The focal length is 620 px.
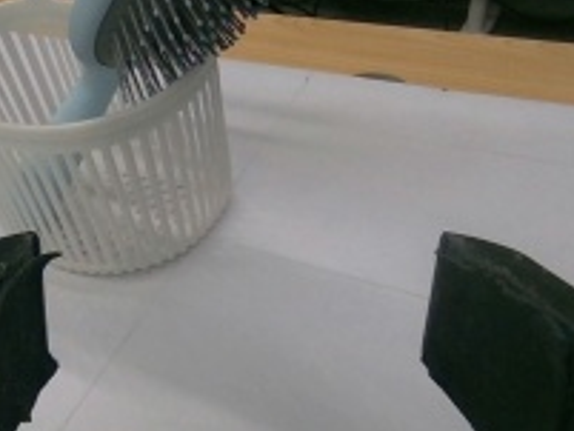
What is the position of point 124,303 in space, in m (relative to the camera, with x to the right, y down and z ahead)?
(-0.075, 0.041, 0.276)

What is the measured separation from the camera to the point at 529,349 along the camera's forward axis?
0.081m

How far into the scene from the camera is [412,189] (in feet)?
1.046

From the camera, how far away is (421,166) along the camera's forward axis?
0.331 metres

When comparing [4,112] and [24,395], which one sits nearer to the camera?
[24,395]

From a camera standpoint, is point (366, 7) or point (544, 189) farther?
point (366, 7)

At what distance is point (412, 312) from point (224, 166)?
106mm

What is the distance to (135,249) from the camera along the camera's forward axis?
27.4 cm

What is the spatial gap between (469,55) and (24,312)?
405 mm

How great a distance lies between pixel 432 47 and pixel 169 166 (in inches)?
10.28

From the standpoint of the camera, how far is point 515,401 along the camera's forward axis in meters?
0.084

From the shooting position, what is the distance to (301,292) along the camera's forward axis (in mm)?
276

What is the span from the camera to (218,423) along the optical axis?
0.759ft

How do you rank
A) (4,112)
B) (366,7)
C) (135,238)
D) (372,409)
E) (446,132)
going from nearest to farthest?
(372,409), (135,238), (4,112), (446,132), (366,7)

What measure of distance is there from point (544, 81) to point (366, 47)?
0.377ft

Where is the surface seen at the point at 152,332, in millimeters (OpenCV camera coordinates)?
(-59, 51, 264)

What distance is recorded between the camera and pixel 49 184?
238mm

